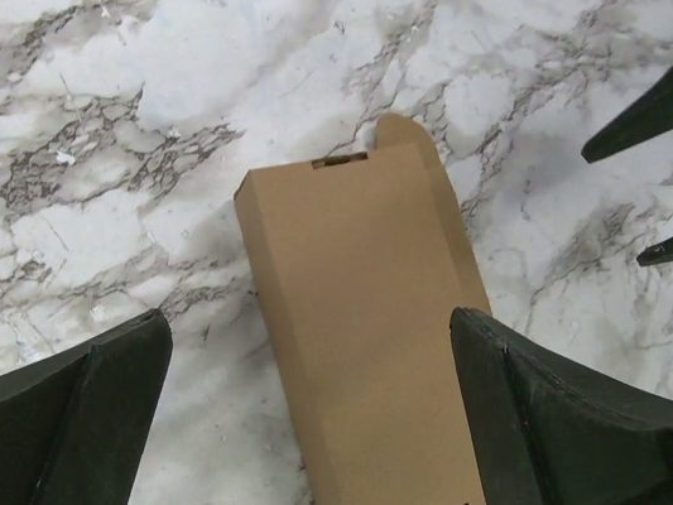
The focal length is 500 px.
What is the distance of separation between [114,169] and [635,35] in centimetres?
43.8

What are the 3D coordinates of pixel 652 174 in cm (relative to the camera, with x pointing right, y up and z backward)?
(25.7, 6.3, -40.1)

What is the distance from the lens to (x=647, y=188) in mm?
396

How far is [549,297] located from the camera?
339 mm

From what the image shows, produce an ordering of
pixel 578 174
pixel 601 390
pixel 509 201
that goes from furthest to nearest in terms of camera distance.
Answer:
pixel 578 174 → pixel 509 201 → pixel 601 390

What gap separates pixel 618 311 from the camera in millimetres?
359

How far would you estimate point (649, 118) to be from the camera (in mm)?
227

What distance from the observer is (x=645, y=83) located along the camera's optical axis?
0.42 m

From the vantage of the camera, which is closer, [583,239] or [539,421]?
[539,421]

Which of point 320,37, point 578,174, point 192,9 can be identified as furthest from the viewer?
point 578,174

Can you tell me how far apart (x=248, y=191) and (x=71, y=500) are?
0.16 meters

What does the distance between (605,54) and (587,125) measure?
0.07 m

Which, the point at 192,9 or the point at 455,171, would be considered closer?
the point at 192,9

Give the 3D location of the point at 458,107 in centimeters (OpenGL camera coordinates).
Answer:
(8.4, 9.9, -34.2)

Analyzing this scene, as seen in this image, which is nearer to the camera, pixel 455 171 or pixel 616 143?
pixel 616 143

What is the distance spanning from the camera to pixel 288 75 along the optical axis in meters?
0.30

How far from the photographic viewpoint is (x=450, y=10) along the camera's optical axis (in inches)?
14.05

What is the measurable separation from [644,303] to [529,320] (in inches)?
4.41

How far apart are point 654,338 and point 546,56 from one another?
23.0 centimetres

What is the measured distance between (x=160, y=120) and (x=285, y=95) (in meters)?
0.07

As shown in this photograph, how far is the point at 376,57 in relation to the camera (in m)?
0.33

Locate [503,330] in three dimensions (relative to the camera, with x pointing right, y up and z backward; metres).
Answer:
(0.041, -0.019, -0.122)

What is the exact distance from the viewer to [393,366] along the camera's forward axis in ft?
0.75
